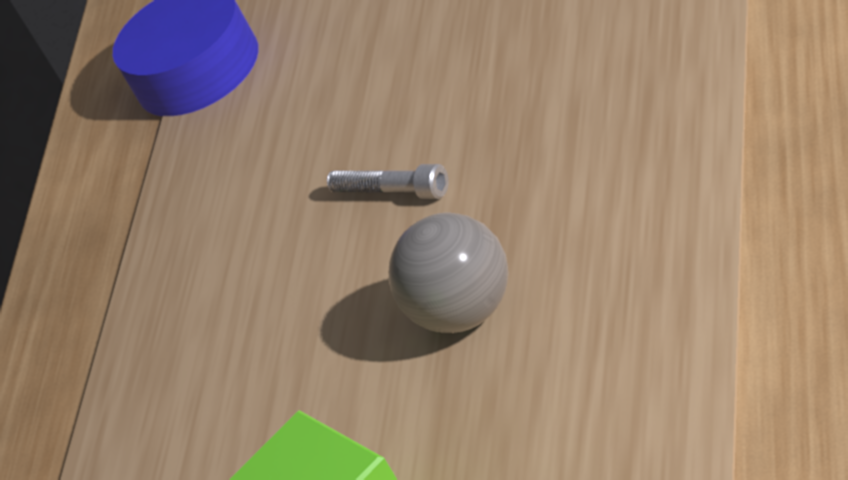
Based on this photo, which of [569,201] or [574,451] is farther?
[569,201]

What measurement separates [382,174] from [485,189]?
39 mm

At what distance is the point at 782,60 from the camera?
2.848 feet

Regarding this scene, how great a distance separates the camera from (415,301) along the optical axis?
807mm

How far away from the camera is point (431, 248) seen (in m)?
0.804

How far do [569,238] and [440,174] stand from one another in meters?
0.064

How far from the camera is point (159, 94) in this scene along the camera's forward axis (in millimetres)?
978

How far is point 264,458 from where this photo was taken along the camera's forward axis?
0.753m

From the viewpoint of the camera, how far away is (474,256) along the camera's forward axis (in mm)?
804

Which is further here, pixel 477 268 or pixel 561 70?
pixel 561 70

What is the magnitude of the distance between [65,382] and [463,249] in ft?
0.576

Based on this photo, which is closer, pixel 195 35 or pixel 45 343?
pixel 45 343

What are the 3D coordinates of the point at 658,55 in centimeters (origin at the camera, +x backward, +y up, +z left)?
(-89.4, 6.7, -8.5)

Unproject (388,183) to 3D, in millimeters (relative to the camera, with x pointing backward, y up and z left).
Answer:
(-887, 20, 13)

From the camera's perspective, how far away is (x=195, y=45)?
3.192 feet

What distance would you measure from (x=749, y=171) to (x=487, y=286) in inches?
3.96

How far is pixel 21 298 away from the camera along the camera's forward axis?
94.1 centimetres
